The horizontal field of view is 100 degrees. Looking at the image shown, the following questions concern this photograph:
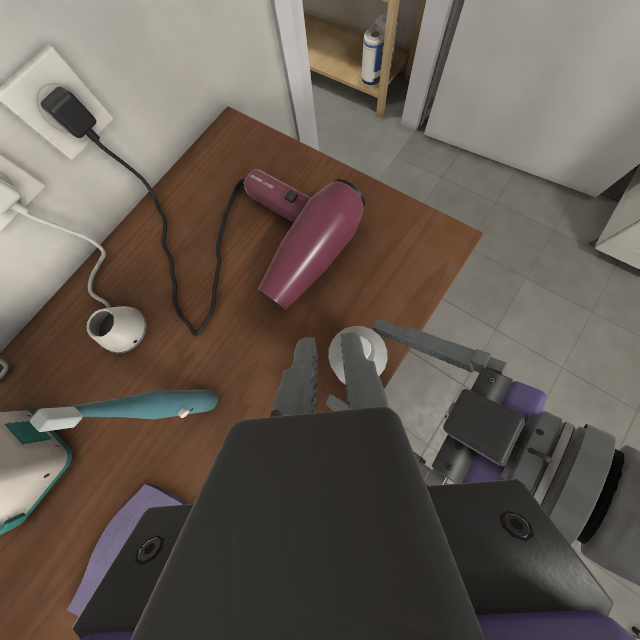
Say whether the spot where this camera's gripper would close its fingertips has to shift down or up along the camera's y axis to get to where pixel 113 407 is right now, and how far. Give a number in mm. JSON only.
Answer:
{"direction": "down", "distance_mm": 53}

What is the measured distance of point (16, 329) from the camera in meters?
0.427

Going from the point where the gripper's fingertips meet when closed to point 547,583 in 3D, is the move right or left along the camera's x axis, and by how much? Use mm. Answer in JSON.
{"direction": "right", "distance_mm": 28}

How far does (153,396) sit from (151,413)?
0.61 inches

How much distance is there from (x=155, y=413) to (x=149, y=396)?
0.018 meters

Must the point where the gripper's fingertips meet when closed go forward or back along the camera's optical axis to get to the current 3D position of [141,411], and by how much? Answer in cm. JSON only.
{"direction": "forward", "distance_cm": 7.3}

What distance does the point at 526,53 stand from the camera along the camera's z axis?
1016 mm

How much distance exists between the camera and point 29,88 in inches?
11.78

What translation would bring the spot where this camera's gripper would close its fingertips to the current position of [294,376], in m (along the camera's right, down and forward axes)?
(-0.017, 0.009, -0.045)

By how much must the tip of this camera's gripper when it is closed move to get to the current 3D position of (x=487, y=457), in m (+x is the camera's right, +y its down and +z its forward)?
(0.095, 0.066, -0.006)

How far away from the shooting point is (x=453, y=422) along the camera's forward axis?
6.79 inches

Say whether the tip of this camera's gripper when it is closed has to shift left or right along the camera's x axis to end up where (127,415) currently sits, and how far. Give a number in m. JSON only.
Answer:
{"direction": "left", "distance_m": 0.171}

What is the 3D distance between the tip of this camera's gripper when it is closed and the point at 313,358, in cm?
2.6

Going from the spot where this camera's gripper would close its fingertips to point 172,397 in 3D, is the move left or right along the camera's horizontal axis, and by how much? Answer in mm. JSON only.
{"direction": "left", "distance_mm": 159}

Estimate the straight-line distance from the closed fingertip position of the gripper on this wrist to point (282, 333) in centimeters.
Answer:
22.9

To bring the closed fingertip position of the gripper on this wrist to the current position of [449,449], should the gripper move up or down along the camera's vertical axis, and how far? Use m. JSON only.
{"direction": "down", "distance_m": 0.072}

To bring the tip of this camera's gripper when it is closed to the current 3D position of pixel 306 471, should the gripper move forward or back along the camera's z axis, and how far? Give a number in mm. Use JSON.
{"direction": "back", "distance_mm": 130}

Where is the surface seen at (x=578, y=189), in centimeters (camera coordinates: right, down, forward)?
(127.7, -64.5, 132.4)

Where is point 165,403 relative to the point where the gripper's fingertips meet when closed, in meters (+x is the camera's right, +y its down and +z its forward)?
(-0.159, 0.066, 0.098)

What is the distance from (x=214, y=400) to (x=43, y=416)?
0.207 meters
